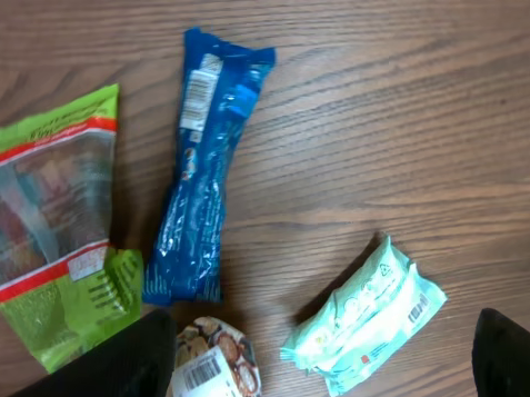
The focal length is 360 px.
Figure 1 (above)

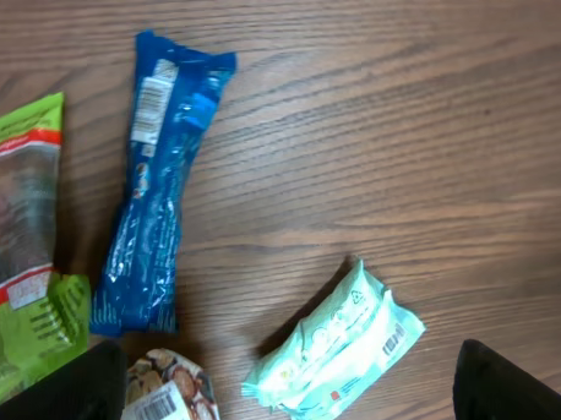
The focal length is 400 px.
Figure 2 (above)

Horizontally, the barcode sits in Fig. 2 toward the right.
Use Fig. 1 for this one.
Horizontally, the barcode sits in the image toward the right.
